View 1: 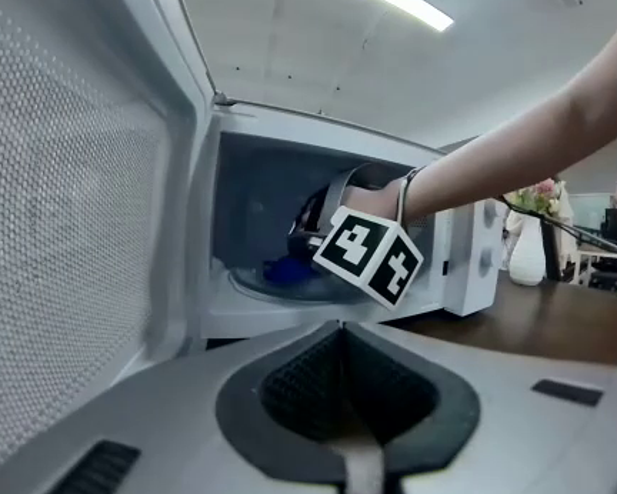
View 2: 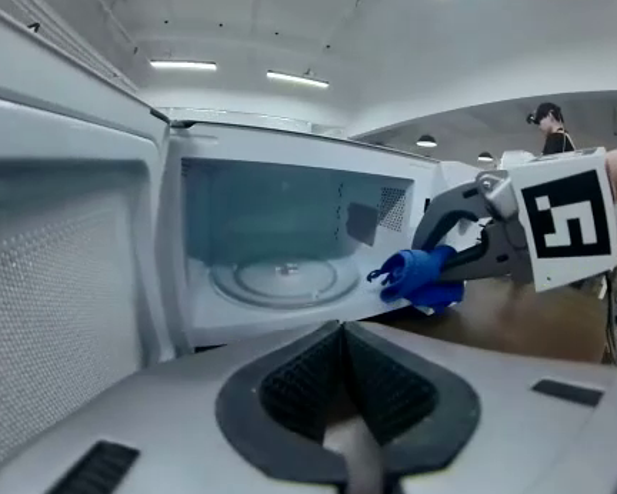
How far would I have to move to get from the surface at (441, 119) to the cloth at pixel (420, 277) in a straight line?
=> Somewhere around 162.9 inches.
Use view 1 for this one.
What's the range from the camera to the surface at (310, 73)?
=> The camera is 143.1 inches from the surface at (310, 73).
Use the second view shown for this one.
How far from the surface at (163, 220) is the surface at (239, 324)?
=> roughly 5.5 inches
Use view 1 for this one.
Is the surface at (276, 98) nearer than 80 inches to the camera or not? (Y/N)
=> N
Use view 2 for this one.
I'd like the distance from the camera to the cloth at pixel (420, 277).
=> About 7.4 inches from the camera.
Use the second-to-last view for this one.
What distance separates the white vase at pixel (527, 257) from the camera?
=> I'd estimate 16.4 inches.
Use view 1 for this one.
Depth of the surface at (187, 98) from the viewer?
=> It's about 4.4 inches away.
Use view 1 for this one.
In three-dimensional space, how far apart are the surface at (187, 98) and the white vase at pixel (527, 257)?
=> Just about 29.6 inches.
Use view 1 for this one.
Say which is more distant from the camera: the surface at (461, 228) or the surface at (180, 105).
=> The surface at (461, 228) is deeper.
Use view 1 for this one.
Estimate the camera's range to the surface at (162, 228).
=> Close to 5.2 inches.
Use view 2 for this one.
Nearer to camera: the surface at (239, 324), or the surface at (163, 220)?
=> the surface at (163, 220)
